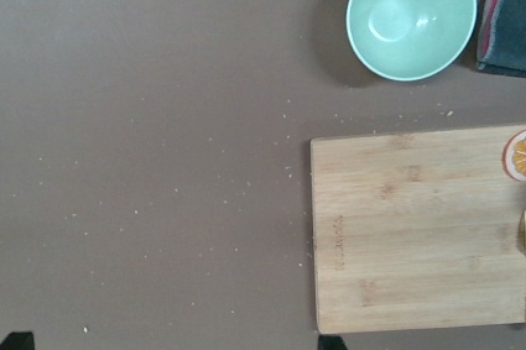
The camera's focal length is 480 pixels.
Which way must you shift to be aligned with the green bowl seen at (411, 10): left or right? Right, I think.
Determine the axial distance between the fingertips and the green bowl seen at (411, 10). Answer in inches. That'd be 13.2 in.
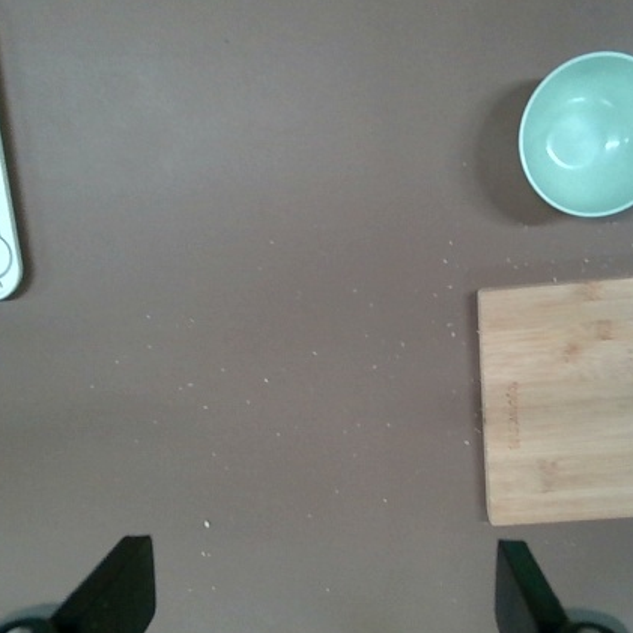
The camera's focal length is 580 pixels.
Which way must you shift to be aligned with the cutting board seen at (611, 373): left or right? Right, I think.
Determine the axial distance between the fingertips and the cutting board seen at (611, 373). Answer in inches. That'd be 14.4 in.
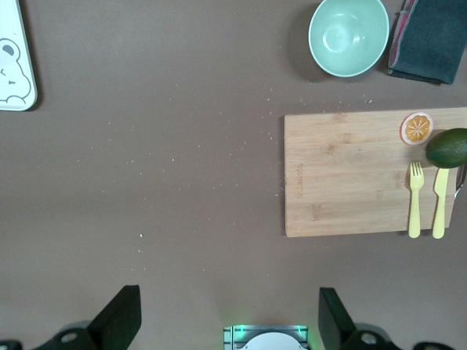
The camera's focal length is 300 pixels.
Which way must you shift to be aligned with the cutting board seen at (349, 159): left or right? Right, I think.
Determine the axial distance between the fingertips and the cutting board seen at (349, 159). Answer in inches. That'd be 15.5 in.
